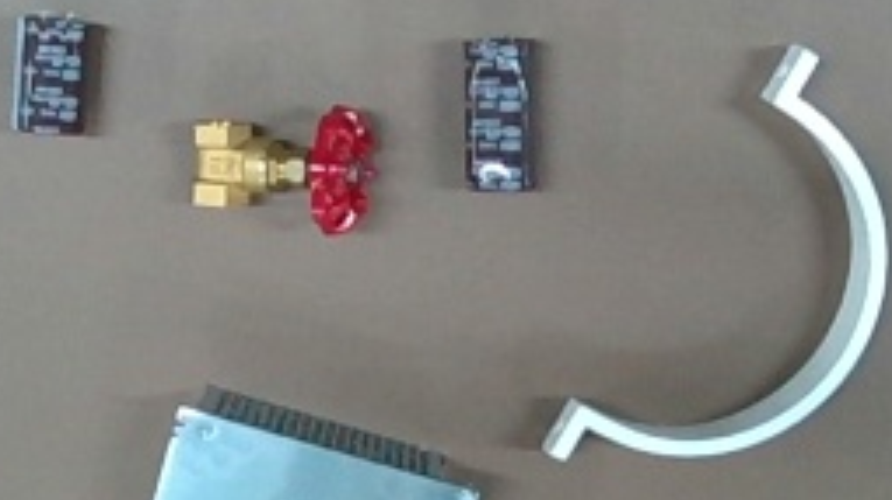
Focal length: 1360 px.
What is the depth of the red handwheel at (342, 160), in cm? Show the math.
Real span: about 5.0 cm
Edges: (342, 106), (342, 232)
Span in pixels = 232 - 106 = 126 px
Distance = focal length * real span / span in pixels = 1360 * 5.0 / 126 = 54.0 cm
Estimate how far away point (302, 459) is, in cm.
56.2
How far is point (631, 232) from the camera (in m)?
0.581
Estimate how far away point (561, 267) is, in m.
0.584
